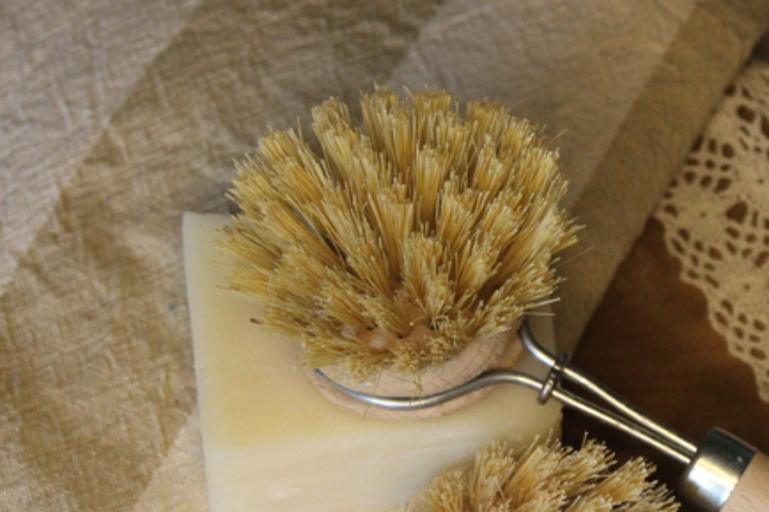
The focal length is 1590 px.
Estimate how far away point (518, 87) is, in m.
0.299
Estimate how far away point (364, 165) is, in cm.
24.8
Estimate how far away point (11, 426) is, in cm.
27.4
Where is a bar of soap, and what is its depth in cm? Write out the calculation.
Pixel: (303, 426)
Endpoints: (197, 369), (555, 433)
Size in pixels = sqrt((555 - 197)**2 + (433 - 369)**2) = 364 px
Real size ~ 6.0 cm
Depth = focal length * real size / size in pixels = 1590 * 6.0 / 364 = 26.2 cm
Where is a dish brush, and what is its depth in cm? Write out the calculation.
Pixel: (399, 236)
Endpoints: (229, 261), (562, 211)
Size in pixels = sqrt((562 - 229)**2 + (261 - 211)**2) = 337 px
Real size ~ 5.3 cm
Depth = focal length * real size / size in pixels = 1590 * 5.3 / 337 = 25.0 cm
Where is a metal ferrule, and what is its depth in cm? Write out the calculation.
Pixel: (714, 472)
Endpoints: (693, 505), (736, 438)
Size in pixels = sqrt((736 - 693)**2 + (505 - 438)**2) = 80 px
Real size ~ 1.3 cm
Depth = focal length * real size / size in pixels = 1590 * 1.3 / 80 = 25.8 cm
